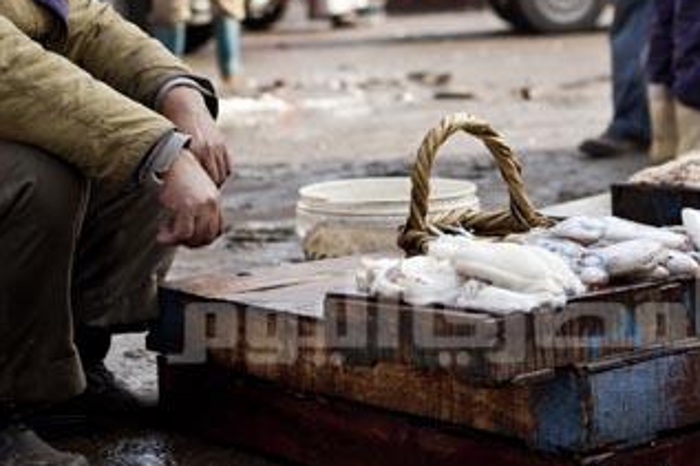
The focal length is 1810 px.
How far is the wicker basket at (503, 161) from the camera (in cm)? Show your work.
Endpoints: (403, 221), (552, 221)
Real size ≈ 29.6 cm
Size in the image = 552 − 403 = 149 px
Distance from the camera = focal length × real size / size in the image = 1810 × 29.6 / 149 = 359.6 cm
